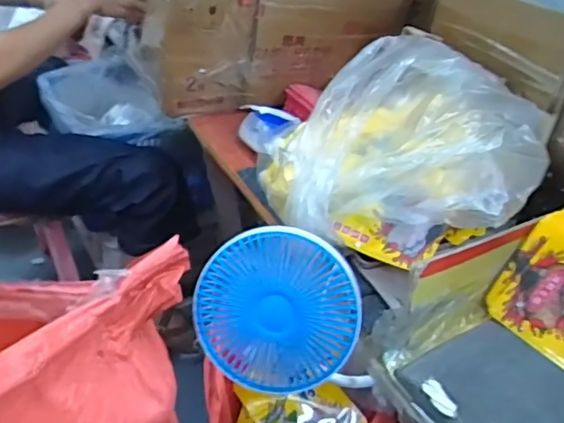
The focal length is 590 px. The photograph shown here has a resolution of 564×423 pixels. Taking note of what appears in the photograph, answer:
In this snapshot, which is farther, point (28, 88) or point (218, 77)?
point (28, 88)

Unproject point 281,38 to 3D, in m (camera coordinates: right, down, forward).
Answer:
(-0.001, -0.284, 0.950)

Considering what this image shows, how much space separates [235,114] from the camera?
100.9cm

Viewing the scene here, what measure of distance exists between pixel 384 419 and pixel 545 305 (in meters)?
0.269

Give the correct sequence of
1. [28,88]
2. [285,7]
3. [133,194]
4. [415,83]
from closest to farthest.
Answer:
[415,83] → [285,7] → [133,194] → [28,88]

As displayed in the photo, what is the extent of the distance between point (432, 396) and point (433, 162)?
241mm

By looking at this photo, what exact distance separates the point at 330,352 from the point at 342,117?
0.266 metres

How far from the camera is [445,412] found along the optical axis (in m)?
0.531

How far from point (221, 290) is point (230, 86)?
499 millimetres

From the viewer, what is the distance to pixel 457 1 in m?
0.835

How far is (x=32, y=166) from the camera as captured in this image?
3.636 feet

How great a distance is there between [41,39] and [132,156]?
27.2cm

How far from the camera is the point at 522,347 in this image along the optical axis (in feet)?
1.976

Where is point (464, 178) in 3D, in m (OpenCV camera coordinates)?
(0.200, -0.036, 0.642)

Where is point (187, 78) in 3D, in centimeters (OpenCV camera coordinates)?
(-15.7, -22.0, 96.1)

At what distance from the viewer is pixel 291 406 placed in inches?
30.96

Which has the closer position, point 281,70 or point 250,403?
point 250,403

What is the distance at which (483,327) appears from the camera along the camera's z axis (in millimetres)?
623

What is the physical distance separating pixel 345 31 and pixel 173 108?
317 mm

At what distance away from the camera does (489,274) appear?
0.654 metres

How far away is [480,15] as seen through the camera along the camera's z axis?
0.810 m

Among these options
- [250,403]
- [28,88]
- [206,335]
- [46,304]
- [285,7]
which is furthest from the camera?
[28,88]

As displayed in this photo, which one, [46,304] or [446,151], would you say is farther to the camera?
[446,151]
